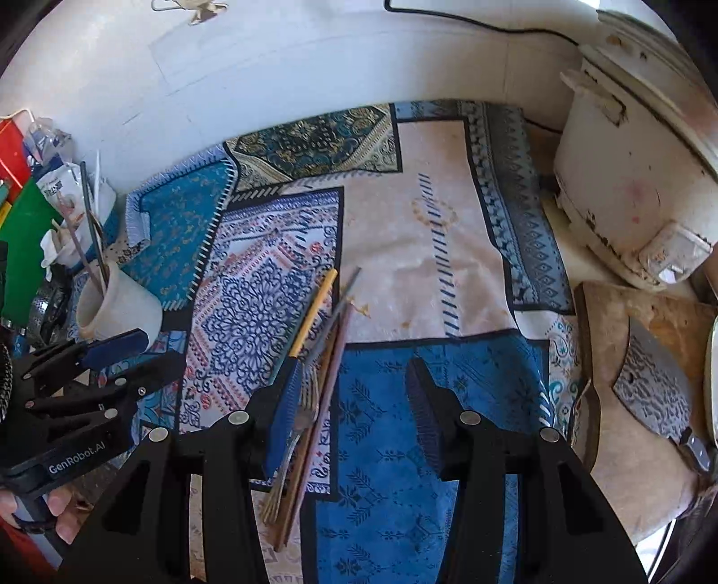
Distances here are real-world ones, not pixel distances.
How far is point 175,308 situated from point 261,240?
13.7 cm

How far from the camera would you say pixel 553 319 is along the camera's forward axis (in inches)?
8.08

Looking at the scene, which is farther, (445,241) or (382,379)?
(445,241)

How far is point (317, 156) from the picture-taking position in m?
0.35

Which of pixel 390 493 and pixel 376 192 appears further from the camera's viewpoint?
pixel 376 192

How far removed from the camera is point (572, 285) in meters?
0.22

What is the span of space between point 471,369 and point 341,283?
0.14 metres

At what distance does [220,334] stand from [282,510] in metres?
0.18

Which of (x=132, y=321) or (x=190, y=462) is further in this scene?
(x=132, y=321)

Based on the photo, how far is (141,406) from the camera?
0.24 meters

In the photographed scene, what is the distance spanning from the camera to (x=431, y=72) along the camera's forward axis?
0.793ft

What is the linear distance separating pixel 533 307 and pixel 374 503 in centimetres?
21.9

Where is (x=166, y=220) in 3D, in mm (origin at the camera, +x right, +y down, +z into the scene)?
(-303, -125, 369)

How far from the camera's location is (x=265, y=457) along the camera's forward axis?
2.67 inches

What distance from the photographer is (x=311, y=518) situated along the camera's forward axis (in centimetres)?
17.6

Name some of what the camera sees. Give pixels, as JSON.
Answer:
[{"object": "wooden board", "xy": [628, 449]}, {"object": "green board", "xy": [22, 242]}, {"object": "white rice cooker", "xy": [637, 170]}, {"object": "fork", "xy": [295, 426]}, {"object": "cleaver", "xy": [660, 391]}]

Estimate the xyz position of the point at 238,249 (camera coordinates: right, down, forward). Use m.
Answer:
(-0.135, -0.057, 0.309)

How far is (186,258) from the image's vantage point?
32.0 centimetres
